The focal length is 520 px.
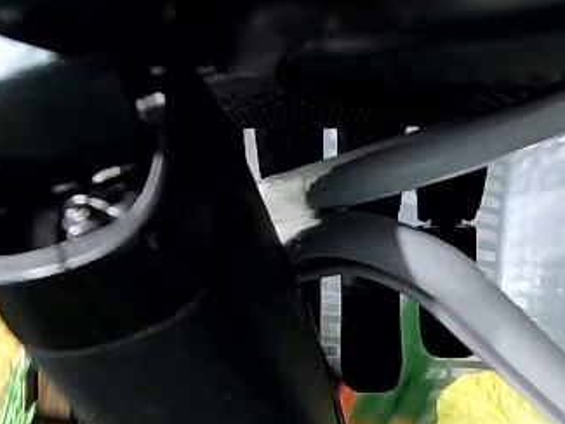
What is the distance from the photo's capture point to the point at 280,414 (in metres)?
0.07

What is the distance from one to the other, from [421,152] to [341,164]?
0.56 inches

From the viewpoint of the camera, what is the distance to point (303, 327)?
7.2cm

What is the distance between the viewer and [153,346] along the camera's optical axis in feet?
0.19

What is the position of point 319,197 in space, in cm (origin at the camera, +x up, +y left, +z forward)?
(0.3, -0.7, 9.6)

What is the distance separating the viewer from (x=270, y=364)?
0.211 ft

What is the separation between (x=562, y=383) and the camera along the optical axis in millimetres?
84

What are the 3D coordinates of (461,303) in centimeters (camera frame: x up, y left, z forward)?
(-1.5, -3.0, 8.3)

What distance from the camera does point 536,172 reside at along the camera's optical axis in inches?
16.39

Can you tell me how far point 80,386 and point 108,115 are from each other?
1.21 inches

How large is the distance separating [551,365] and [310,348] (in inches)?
1.75

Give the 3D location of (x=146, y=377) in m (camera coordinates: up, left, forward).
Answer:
(-0.019, 0.015, 0.060)

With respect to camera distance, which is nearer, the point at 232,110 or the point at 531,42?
the point at 531,42

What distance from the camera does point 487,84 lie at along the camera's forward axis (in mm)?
66

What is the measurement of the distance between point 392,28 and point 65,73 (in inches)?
1.24

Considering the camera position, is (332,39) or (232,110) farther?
(232,110)

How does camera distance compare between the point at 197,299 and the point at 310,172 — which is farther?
the point at 310,172

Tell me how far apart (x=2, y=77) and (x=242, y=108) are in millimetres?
34

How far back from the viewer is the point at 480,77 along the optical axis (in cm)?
6.3

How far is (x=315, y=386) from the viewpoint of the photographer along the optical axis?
0.241 ft
